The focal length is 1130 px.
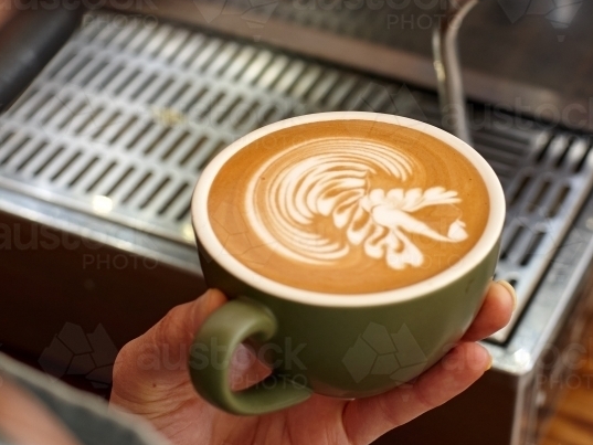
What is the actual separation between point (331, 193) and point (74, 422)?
0.22 meters

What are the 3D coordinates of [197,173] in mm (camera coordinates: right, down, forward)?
(-75, -37, 854)

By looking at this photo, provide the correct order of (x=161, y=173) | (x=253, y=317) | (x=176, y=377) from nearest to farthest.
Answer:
(x=253, y=317) → (x=176, y=377) → (x=161, y=173)

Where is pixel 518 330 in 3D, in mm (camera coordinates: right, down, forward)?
(142, 69, 723)

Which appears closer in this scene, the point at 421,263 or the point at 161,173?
the point at 421,263

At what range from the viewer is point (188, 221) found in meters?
0.80

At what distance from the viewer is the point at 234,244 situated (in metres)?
0.45

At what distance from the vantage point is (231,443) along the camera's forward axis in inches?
22.8

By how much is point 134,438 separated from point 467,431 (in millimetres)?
519

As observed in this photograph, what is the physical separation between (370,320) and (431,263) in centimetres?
4

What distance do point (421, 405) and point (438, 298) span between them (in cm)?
12

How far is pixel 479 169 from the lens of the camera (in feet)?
1.58

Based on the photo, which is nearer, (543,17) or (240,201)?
(240,201)

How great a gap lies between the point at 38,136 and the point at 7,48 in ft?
0.61

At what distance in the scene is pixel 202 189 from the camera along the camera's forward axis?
478 mm

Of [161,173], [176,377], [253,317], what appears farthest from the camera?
[161,173]

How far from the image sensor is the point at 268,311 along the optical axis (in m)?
0.43

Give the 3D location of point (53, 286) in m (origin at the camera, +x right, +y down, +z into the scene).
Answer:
(-0.17, 0.05, 0.82)

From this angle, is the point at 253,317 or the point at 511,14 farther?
the point at 511,14

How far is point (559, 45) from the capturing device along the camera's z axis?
88 cm

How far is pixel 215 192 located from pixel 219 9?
1.74 feet

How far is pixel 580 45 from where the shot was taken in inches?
34.3

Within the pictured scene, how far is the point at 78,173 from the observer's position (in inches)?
33.4
